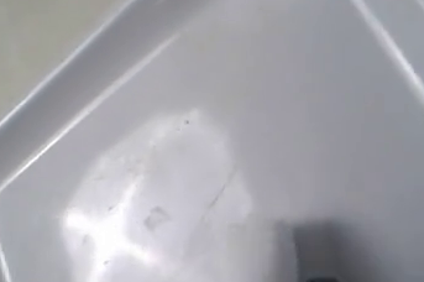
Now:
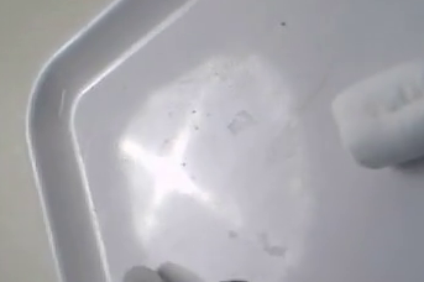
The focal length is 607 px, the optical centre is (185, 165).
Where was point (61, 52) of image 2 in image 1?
out of view
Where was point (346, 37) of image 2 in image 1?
[250, 131]
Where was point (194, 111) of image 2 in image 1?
[111, 207]
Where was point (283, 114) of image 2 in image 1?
[198, 208]
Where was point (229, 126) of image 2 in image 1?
[147, 221]
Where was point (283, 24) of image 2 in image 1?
[190, 118]
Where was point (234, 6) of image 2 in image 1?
[142, 101]
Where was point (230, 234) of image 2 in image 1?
out of view
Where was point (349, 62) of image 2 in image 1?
[254, 156]
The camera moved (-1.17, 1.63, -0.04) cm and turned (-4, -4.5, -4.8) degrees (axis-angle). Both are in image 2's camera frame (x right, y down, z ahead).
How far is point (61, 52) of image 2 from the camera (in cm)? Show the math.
In image 1: out of view, so can't triangulate
Estimated depth: about 24.0 cm
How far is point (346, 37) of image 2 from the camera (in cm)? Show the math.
In image 1: (250, 131)
Lens distortion: small
Without the rotation = (250, 131) rotated by (4, 4.5, 4.8) degrees = (304, 95)
Parallax in y = 95 - 37 = 58 px
Pixels from centre = 95 - 165 = -70 px
Depth = (focal length * move down - pixels from centre * move ahead) / parallax = (607 * 1.63 - (-70) * (-0.04)) / 58 = (989.41 - 2.8) / 58 = 986.61 / 58 = 17.0 cm
